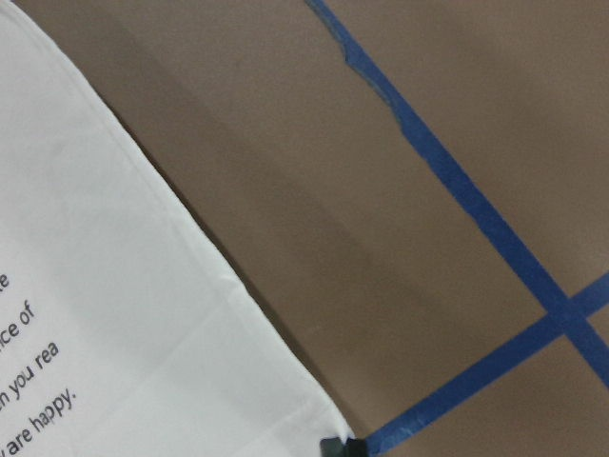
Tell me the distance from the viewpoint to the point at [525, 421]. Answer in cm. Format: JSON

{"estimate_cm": 18.2}

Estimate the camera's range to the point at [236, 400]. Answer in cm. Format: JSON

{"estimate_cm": 19.9}

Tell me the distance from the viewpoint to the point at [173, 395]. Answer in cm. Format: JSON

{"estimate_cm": 20.8}

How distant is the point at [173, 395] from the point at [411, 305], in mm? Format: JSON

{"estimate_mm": 119}

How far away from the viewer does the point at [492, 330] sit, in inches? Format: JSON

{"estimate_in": 7.3}

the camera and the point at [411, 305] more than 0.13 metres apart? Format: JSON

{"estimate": true}

